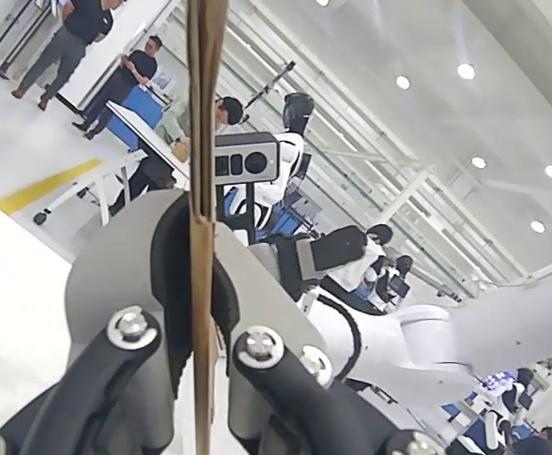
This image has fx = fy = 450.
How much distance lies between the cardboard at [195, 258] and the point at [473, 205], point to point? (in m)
6.297 m
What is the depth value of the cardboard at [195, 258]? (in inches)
4.1 in
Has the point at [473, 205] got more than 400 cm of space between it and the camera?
yes
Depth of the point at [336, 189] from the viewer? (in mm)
5770 mm
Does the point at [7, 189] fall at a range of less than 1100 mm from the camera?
no
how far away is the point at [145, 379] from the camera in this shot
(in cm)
8.2 cm
